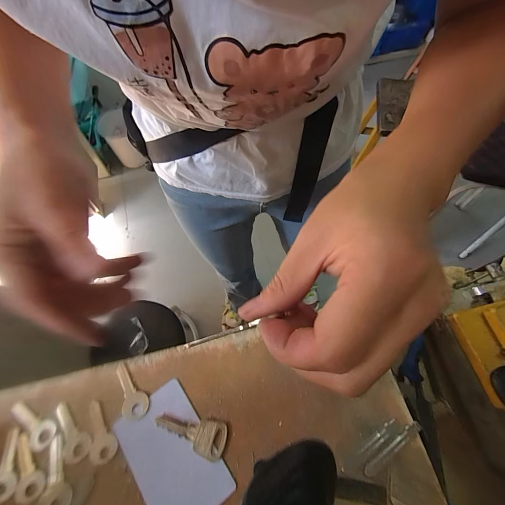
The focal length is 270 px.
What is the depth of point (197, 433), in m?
0.195
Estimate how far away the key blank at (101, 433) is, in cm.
20.0
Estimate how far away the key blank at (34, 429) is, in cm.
20.3
